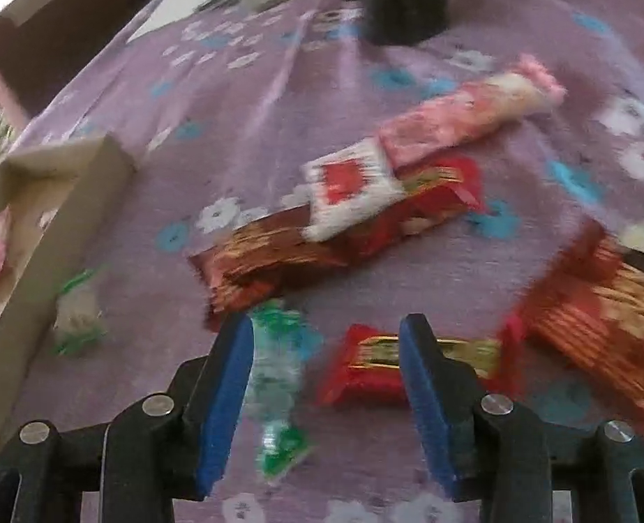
what depth is the point at (x=266, y=344) at 16.9 centimeters.
what depth is the point at (x=511, y=345) at 12.1 centimeters.
what depth is the point at (x=297, y=405) at 15.1 centimeters.
what depth is the point at (x=573, y=321) at 11.8 centimeters.
what depth is the point at (x=566, y=345) at 11.7 centimeters.
what depth is the point at (x=501, y=87) at 17.6 centimeters.
Could you estimate how far the point at (x=91, y=8) is from the camera? 117.5 centimeters.
How far is the point at (x=573, y=321) away from the point at (x=501, y=87)? 11.5 centimeters.
